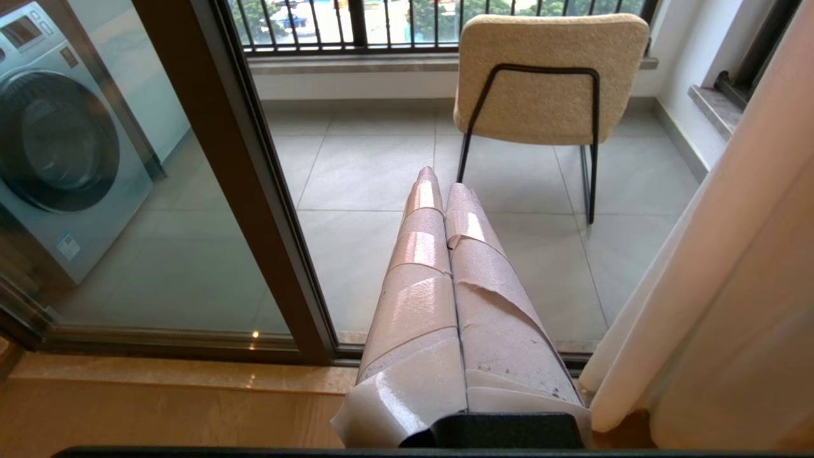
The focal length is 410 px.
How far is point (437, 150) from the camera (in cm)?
211.9
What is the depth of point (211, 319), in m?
1.196
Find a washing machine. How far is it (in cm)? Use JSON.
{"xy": [60, 127], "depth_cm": 72.4}
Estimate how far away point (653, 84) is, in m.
2.190
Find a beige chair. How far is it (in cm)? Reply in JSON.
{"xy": [540, 82], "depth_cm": 131.7}
